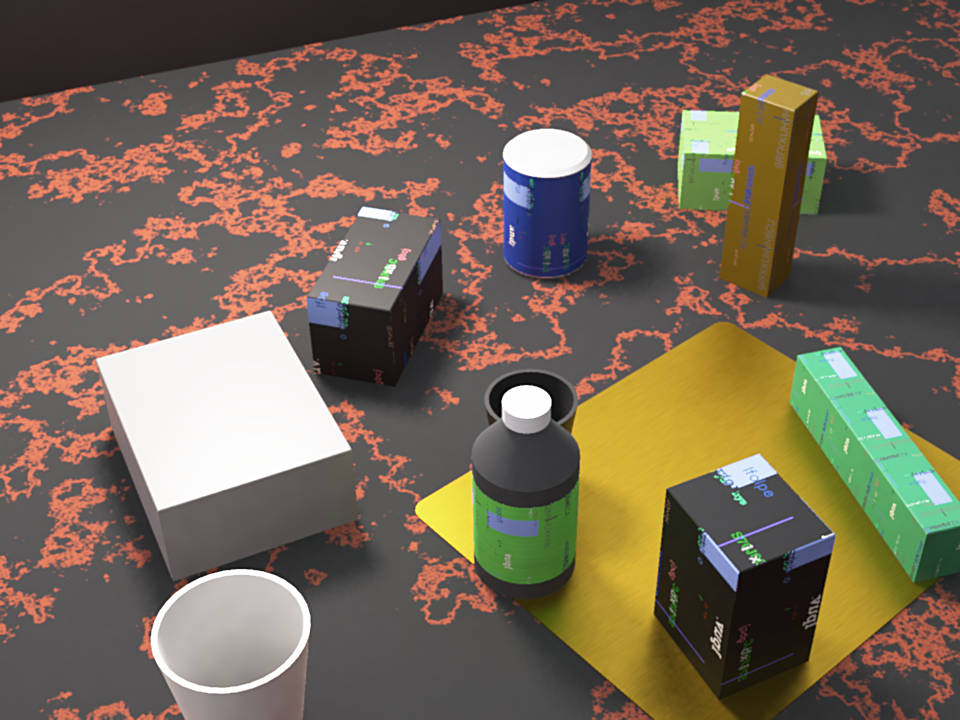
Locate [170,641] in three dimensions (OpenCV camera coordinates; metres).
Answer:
(-0.180, 0.163, 0.818)

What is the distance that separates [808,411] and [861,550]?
0.424ft

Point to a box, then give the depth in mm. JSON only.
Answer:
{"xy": [227, 443], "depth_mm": 964}

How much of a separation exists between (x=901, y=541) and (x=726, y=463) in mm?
142

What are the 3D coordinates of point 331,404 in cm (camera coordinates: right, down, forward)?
(-11.6, 3.5, 109.9)

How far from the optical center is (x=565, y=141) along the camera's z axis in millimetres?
1189

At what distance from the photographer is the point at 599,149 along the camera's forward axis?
139.1 cm

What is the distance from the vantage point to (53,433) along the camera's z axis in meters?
1.08

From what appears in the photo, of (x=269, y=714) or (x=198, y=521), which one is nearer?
(x=269, y=714)

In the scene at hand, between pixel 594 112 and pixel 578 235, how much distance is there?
0.29m

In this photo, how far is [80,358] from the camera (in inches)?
45.12

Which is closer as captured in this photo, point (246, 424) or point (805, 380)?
point (246, 424)

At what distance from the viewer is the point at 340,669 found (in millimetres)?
899

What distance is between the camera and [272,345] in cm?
104.6

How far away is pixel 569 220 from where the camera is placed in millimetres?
1186

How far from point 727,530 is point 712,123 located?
58.0cm

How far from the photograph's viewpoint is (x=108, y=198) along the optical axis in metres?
1.33
